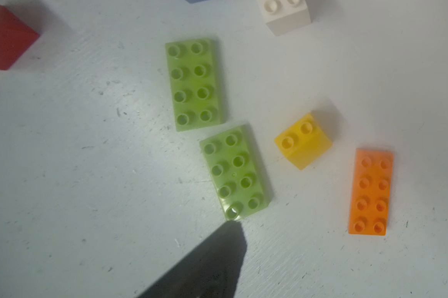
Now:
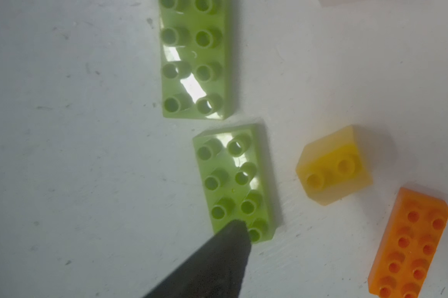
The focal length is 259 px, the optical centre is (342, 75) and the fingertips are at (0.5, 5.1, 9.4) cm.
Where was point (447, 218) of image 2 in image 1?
[392, 160]
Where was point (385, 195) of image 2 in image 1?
[346, 157]
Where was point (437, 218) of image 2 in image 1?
[382, 160]
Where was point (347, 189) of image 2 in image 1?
[313, 150]
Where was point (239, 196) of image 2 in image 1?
[239, 177]
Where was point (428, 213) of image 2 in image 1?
[377, 159]
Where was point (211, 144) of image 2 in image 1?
[214, 142]
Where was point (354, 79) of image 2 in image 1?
[306, 79]
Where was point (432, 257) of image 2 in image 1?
[389, 193]
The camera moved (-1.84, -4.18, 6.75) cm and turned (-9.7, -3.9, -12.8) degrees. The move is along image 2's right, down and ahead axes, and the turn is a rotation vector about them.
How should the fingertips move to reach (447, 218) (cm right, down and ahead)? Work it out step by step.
Same point in image 1: (392, 160)
Lens distortion: small
Without the rotation = (392, 160) rotated by (9.7, 3.9, 12.8) degrees = (393, 125)
Disparity in y = 125 − 218 = -93 px
Pixels from centre = 125 − 75 = 50 px
Depth = (focal length × move down − pixels from centre × move ahead) ÷ disparity = (259 × (-4.18) − 50 × 6.75) ÷ (-93) = (-1082.62 − 337.5) ÷ (-93) = -1420.12 ÷ (-93) = 15.3 cm
Right of the camera ≈ 6.2 cm
Down from the camera ≈ 7.9 cm
From the fingertips = (right, down, depth) − fingertips = (6.2, 7.9, 15.3) − (0.5, 5.1, 9.4) = (5.7, 2.8, 5.9) cm
Between the fingers? no
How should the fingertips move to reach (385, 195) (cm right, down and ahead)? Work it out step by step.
Same point in image 1: (346, 157)
Lens distortion: small
Without the rotation = (346, 157) rotated by (9.7, 3.9, 12.8) degrees = (350, 112)
Disparity in y = 112 − 195 = -83 px
Pixels from centre = 112 − 75 = 37 px
Depth = (focal length × move down − pixels from centre × move ahead) ÷ disparity = (259 × (-4.18) − 37 × 6.75) ÷ (-83) = (-1082.62 − 249.75) ÷ (-83) = -1332.37 ÷ (-83) = 16.1 cm
Right of the camera ≈ 2.7 cm
Down from the camera ≈ 6.9 cm
From the fingertips = (right, down, depth) − fingertips = (2.7, 6.9, 16.1) − (0.5, 5.1, 9.4) = (2.2, 1.8, 6.7) cm
Between the fingers? no
